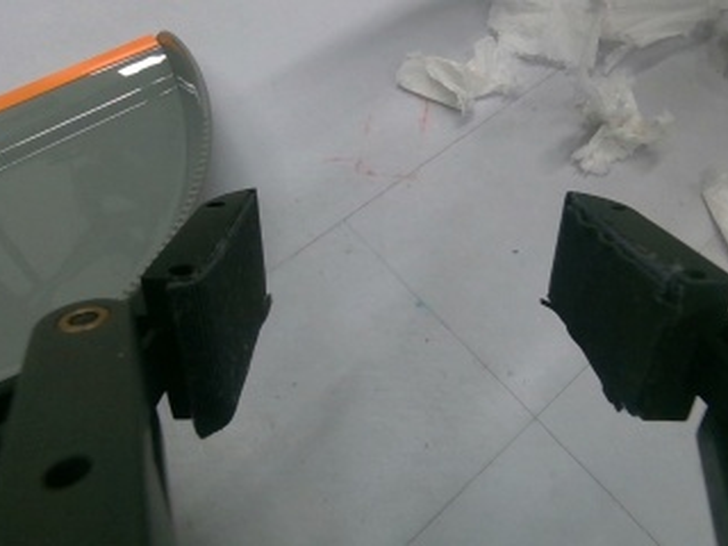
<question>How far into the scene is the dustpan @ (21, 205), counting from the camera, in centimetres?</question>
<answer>19 cm.</answer>
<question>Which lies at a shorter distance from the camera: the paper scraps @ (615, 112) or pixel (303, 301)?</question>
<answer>Pixel (303, 301) is closer to the camera.</answer>
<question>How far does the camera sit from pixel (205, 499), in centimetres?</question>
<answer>Pixel (205, 499) sits about 14 cm away.</answer>
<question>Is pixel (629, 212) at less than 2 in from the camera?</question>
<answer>nope</answer>
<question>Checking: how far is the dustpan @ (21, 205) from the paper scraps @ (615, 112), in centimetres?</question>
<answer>Straight line: 24 cm.</answer>
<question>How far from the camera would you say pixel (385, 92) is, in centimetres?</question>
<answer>About 21 cm.</answer>
